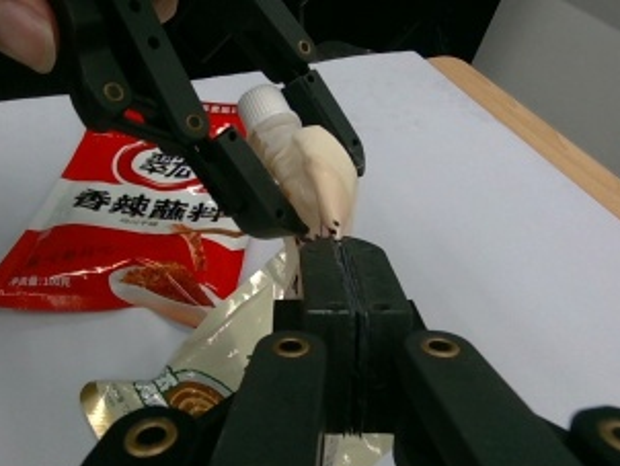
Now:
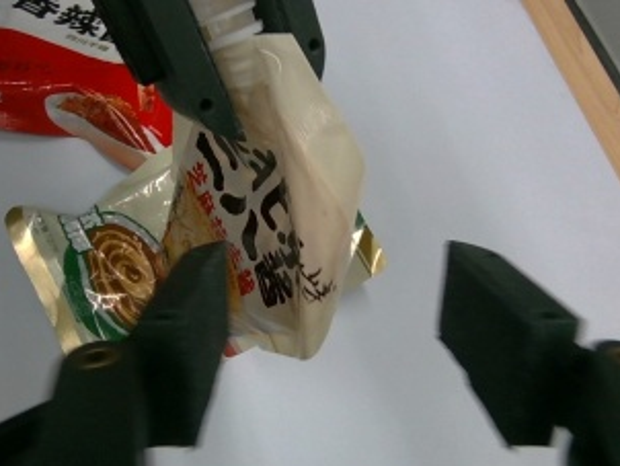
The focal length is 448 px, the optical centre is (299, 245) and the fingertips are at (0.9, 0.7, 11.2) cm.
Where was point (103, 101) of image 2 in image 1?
[162, 268]
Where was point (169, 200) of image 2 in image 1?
[236, 348]
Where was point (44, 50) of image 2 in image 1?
[103, 235]
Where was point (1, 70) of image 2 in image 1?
[68, 259]
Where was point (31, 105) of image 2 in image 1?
[97, 284]
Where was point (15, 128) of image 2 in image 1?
[83, 308]
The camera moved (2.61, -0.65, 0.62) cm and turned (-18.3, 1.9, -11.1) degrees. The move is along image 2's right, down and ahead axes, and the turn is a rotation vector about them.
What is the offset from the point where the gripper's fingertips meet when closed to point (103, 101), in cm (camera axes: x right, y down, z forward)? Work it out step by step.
In image 1: (162, 268)
Lens distortion: small
Corrected for the turn = (162, 268) rotated by (18.3, -1.9, 11.1) degrees = (151, 92)
Parallax in x = 151 - 103 = 48 px
Pixels from centre = 151 - 299 = -148 px
Depth = (focal length * move right - pixels from centre * move ahead) / parallax = (448 * 2.61 - (-148) * 0.62) / 48 = (1169.28 - (-91.76)) / 48 = 1261.04 / 48 = 26.3 cm
Right of the camera = (x - centre x) * depth / focal length = (103 - 299) * 26.3 / 448 = -11.5 cm
Down from the camera = (y - centre y) * depth / focal length = (101 - 245) * 26.3 / 448 = -8.5 cm
Offset = (right, down, depth) - fingertips = (-11.5, -8.5, 26.3) - (0.9, 0.7, 11.2) = (-12.4, -9.2, 15.1) cm
Is that point where the fingertips would close? no
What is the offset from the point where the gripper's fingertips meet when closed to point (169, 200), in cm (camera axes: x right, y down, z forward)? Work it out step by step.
In image 1: (236, 348)
Lens distortion: small
Corrected for the turn = (236, 348) rotated by (18.3, -1.9, 11.1) degrees = (217, 189)
Parallax in x = 217 - 169 = 48 px
Pixels from centre = 217 - 299 = -82 px
Depth = (focal length * move right - pixels from centre * move ahead) / parallax = (448 * 2.61 - (-82) * 0.62) / 48 = (1169.28 - (-50.84)) / 48 = 1220.12 / 48 = 25.4 cm
Right of the camera = (x - centre x) * depth / focal length = (169 - 299) * 25.4 / 448 = -7.4 cm
Down from the camera = (y - centre y) * depth / focal length = (200 - 245) * 25.4 / 448 = -2.6 cm
Offset = (right, down, depth) - fingertips = (-7.4, -2.6, 25.4) - (0.9, 0.7, 11.2) = (-8.3, -3.3, 14.2) cm
Is that point where the fingertips would close? no
